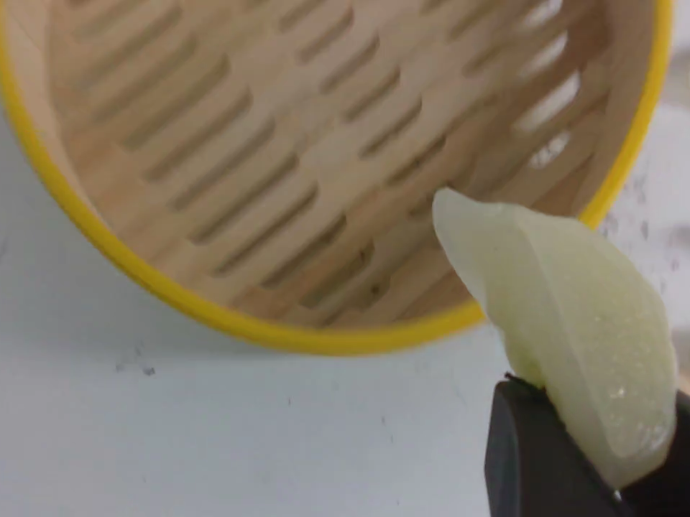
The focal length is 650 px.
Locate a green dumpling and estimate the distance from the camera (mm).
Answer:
(571,324), 102 mm

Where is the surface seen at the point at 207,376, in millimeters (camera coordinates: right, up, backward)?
(-60, -52, -280)

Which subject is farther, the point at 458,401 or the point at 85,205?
the point at 458,401

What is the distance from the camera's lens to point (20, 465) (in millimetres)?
274

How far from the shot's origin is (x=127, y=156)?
0.249 m

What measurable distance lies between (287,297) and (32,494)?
0.462 feet

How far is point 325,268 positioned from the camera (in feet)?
0.841

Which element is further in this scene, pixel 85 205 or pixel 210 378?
pixel 210 378

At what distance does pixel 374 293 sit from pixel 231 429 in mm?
89

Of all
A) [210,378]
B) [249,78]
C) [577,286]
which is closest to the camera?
[577,286]

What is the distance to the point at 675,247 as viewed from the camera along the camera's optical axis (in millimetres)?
298

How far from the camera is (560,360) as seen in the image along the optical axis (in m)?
0.102

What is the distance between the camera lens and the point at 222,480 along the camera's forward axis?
0.913 ft

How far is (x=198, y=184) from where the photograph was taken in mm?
255

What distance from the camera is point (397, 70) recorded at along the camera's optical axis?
0.871 feet

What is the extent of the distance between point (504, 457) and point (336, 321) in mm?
154

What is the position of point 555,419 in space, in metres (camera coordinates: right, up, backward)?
(0.033, -0.025, -0.101)

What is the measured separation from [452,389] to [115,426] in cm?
14.7
